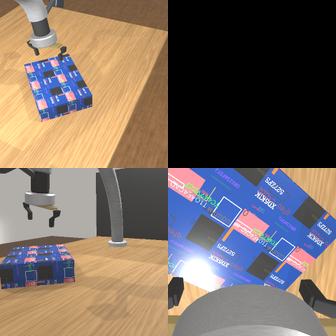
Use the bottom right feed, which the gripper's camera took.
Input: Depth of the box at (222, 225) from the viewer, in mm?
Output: 208 mm
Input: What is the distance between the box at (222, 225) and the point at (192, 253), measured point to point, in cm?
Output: 5 cm
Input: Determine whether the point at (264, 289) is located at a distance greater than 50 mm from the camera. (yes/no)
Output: yes
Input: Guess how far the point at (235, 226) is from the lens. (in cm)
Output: 21 cm
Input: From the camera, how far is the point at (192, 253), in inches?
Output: 8 in
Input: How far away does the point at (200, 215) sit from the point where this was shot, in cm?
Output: 20 cm
